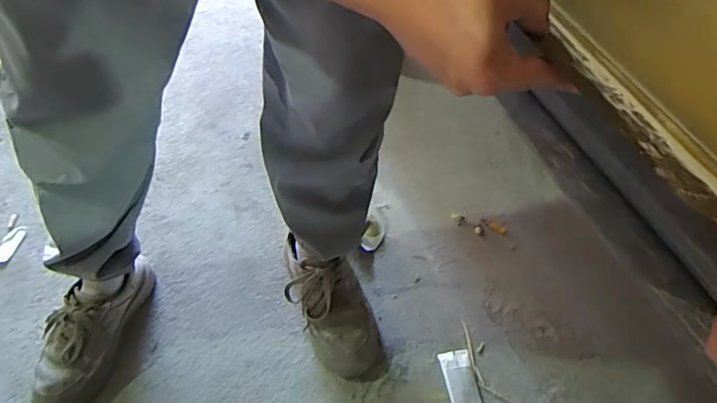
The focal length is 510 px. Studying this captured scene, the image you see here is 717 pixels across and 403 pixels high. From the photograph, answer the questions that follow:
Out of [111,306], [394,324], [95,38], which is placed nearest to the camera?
[95,38]

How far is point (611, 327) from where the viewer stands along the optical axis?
816 millimetres

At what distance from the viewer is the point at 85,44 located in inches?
17.12

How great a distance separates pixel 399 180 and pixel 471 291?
0.252 meters

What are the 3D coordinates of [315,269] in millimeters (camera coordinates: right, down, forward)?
(-63, 100, 752)

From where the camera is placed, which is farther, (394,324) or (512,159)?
(512,159)

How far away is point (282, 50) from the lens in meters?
0.517

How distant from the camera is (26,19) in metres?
0.415

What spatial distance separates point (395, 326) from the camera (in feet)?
2.665

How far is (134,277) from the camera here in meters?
0.782

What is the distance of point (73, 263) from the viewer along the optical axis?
2.166 feet

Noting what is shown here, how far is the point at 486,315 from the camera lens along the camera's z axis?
2.727 ft

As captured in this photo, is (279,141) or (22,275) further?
(22,275)

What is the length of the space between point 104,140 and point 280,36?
0.202 metres

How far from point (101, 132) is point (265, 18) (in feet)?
0.638

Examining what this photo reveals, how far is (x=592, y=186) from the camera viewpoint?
53.0cm

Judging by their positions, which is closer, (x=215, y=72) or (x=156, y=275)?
(x=156, y=275)

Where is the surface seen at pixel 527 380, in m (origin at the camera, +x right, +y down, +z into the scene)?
(0.251, 0.266, 0.771)

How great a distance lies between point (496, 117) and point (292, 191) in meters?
0.576

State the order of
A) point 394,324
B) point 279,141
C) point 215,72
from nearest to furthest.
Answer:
1. point 279,141
2. point 394,324
3. point 215,72

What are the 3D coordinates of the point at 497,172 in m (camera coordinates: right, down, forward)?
(0.265, -0.054, 0.995)

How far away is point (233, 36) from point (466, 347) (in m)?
0.899

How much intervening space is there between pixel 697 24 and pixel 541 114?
0.269 m
